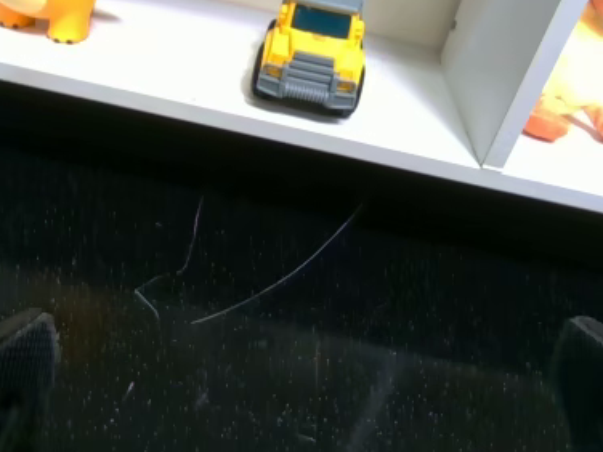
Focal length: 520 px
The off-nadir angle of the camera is 51°.
